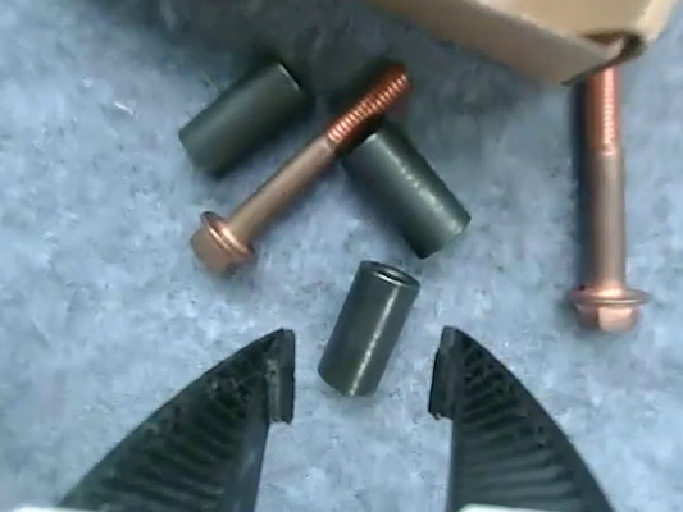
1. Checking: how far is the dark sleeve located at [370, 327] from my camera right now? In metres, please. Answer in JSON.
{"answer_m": 0.155}
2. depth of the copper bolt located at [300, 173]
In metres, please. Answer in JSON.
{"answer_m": 0.156}
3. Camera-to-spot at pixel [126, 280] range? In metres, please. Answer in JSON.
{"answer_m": 0.176}
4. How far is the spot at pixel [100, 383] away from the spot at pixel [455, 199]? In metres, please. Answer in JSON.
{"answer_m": 0.123}
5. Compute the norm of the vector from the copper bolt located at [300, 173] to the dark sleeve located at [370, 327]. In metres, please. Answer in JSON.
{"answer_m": 0.046}
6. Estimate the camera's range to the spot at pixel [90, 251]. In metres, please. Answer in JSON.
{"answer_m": 0.176}
